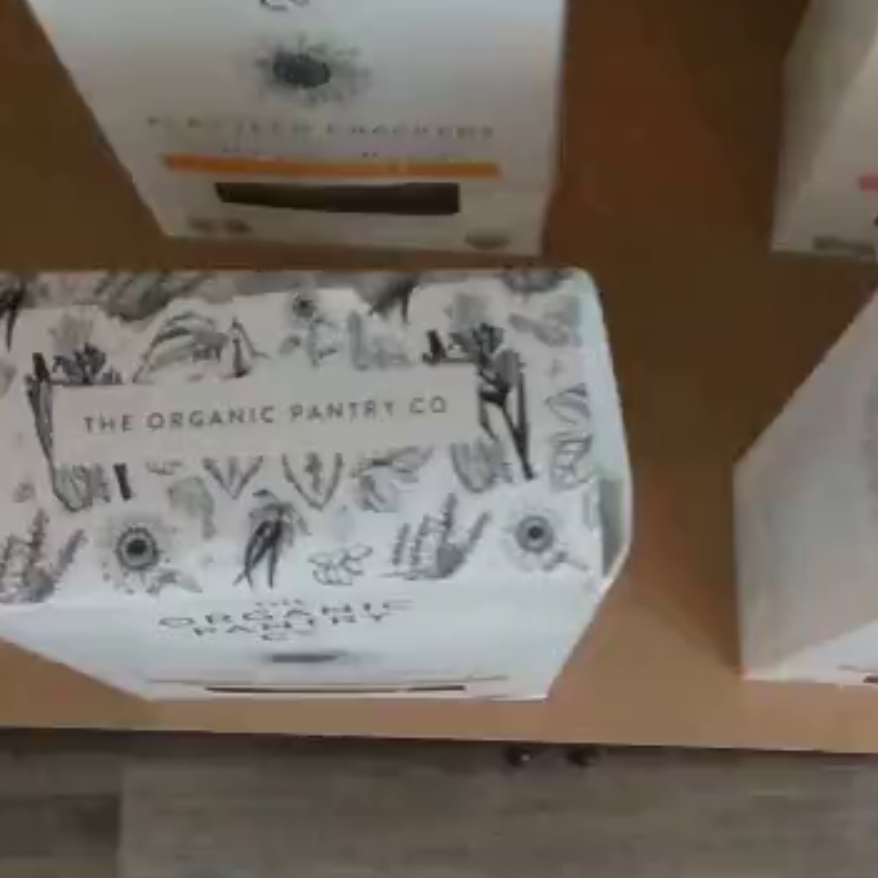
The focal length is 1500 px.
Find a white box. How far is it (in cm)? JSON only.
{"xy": [298, 71], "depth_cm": 36.1}
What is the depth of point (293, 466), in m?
0.269
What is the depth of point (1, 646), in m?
0.450
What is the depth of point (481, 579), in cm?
27.2
